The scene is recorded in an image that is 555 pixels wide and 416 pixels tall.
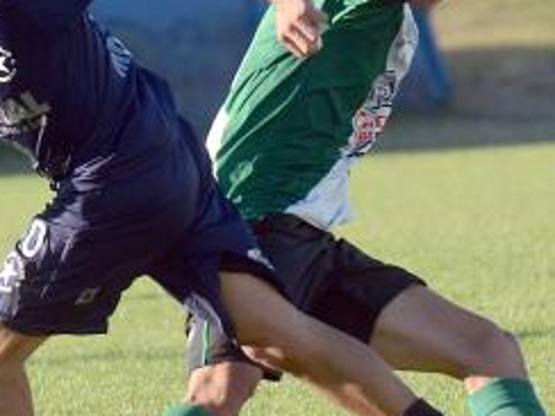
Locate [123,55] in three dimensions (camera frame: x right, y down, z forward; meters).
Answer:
(-0.37, -0.36, 13.03)

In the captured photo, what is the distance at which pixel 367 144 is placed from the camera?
1421 centimetres

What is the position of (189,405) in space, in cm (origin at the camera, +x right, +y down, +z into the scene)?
(-21, 48, 1335)

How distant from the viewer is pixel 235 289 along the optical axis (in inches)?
496

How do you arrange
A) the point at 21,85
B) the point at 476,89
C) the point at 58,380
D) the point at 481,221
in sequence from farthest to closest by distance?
the point at 476,89
the point at 481,221
the point at 58,380
the point at 21,85

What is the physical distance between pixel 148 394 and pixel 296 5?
330 inches

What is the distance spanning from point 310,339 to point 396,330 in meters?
0.95

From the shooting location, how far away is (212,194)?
12.9m

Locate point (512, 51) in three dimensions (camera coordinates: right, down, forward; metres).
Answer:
(2.36, -1.57, 54.66)

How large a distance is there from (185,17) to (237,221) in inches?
1477

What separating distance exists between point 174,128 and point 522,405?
3.89 ft

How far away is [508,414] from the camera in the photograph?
13.4m

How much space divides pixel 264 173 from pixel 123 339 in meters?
9.50

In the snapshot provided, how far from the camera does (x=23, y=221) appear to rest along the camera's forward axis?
36.1 metres

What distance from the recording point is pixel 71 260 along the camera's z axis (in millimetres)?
12535

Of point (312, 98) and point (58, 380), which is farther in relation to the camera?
point (58, 380)

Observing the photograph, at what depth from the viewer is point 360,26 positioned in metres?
13.5

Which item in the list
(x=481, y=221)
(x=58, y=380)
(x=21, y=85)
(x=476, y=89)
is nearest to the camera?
(x=21, y=85)

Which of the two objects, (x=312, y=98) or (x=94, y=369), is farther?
(x=94, y=369)

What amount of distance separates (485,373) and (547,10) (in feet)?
142

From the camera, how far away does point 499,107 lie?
50910mm

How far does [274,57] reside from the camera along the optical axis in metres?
13.9

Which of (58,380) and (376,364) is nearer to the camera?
(376,364)
